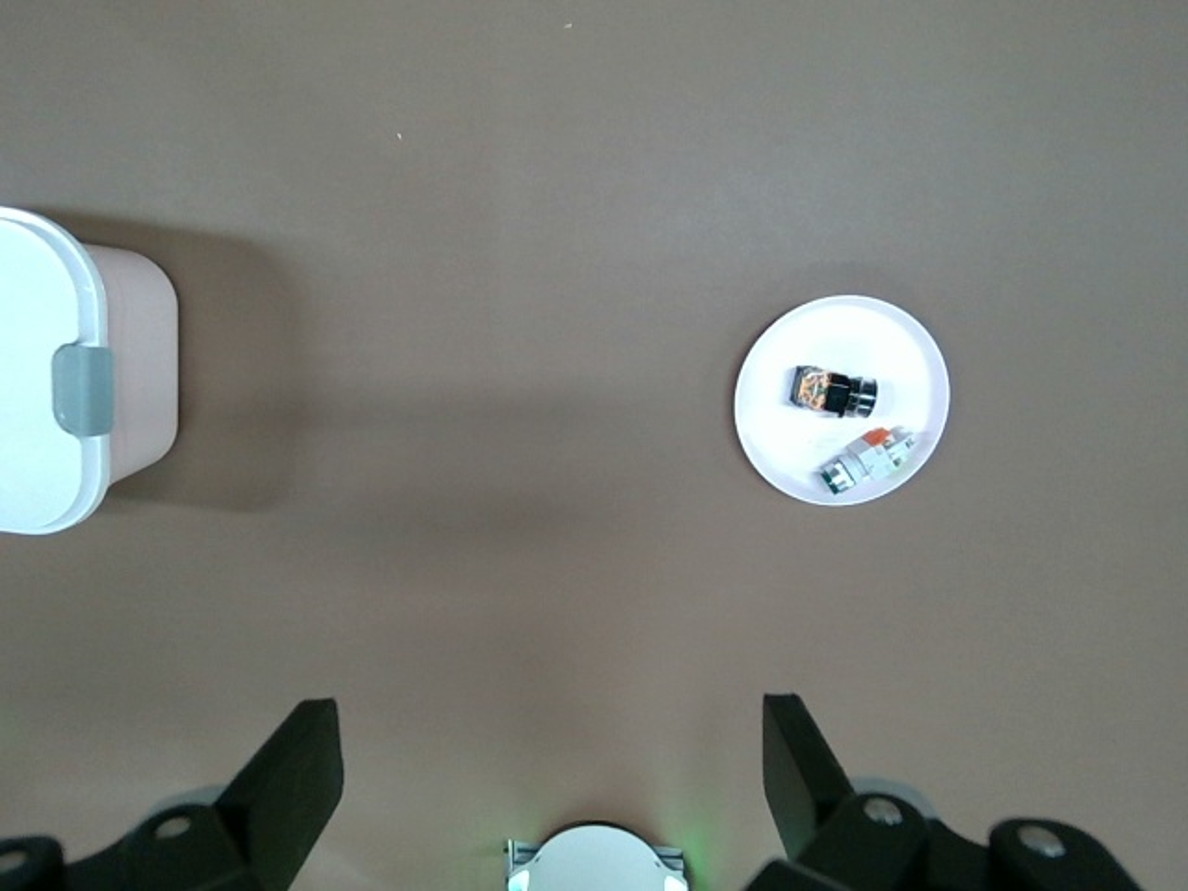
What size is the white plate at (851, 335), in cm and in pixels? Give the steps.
True size: about 18.4 cm
Edge pixels: (736, 400), (949, 400)
Size in pixels = 949 - 736 = 213 px
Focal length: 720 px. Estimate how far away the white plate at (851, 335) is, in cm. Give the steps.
Depth = focal length * true size / size in pixels = 720 * 18.4 / 213 = 62.2 cm
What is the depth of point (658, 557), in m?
0.679
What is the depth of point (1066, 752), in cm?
70.0
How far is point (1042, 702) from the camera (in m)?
0.691
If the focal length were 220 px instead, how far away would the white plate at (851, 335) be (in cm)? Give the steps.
Depth = focal length * true size / size in pixels = 220 * 18.4 / 213 = 19.0 cm
